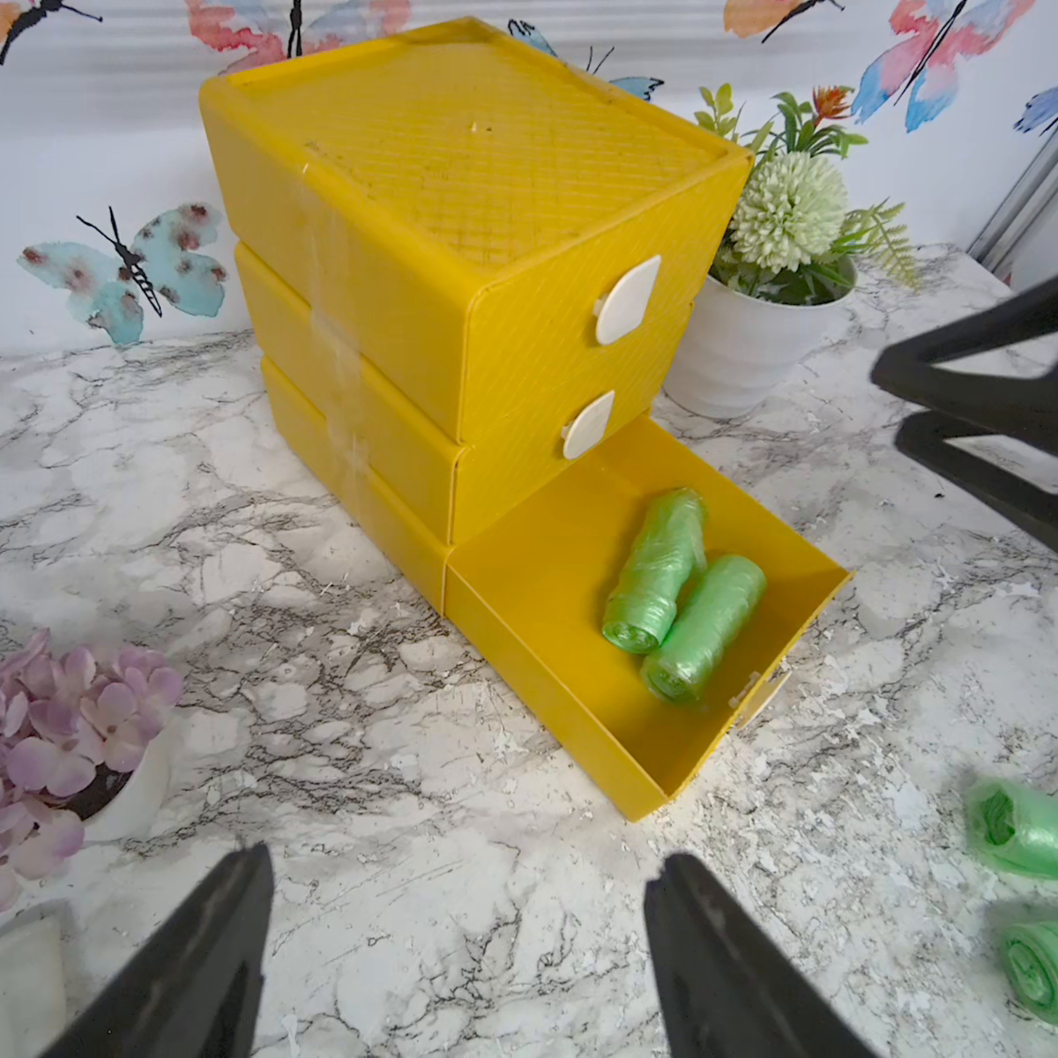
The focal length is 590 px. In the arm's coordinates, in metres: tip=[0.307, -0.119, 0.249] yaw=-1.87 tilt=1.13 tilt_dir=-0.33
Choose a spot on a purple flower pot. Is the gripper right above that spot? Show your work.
Purple flower pot: pixel (38, 743)
Spot straight below the gripper: (418, 977)
Gap right in the picture: about -0.151 m
Gap up in the picture: about 0.063 m
Picture right, in the arm's axes = (cos(yaw), sin(yaw)) = (cos(-1.87), sin(-1.87)) = (-0.295, -0.956)
Picture up, in the arm's axes = (-sin(yaw), cos(yaw)) = (0.956, -0.295)
Move = gap right * picture right + gap up * picture up = -0.151 * (-0.295, -0.956) + 0.063 * (0.956, -0.295) = (0.105, 0.126) m
Target = tip + move = (0.307, -0.119) + (0.105, 0.126) = (0.412, 0.007) m
Distance to move = sqrt(0.105^2 + 0.126^2) = 0.164 m
Lined up (within 0.02 m)? 0.164 >= 0.02, so no
